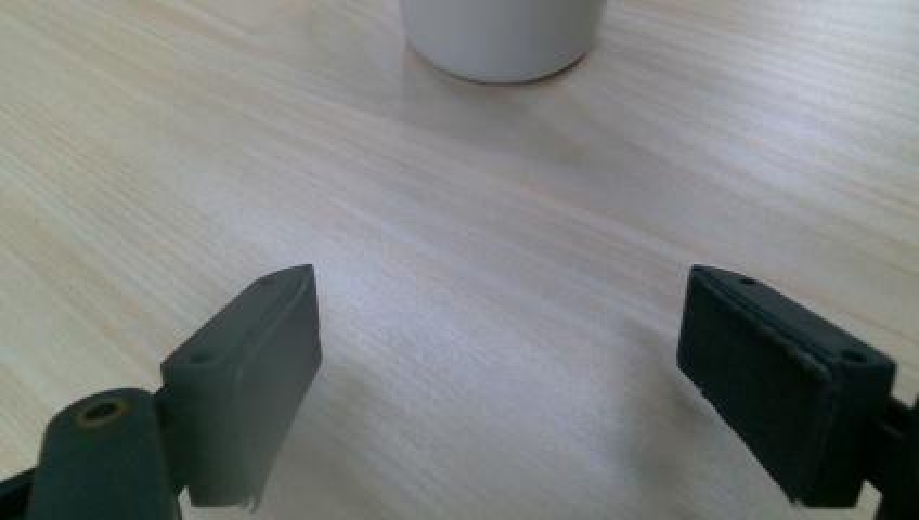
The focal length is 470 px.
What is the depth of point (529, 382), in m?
0.112
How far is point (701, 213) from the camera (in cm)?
13.3
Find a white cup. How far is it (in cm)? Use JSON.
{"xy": [499, 37], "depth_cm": 14.1}
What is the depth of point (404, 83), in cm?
16.1
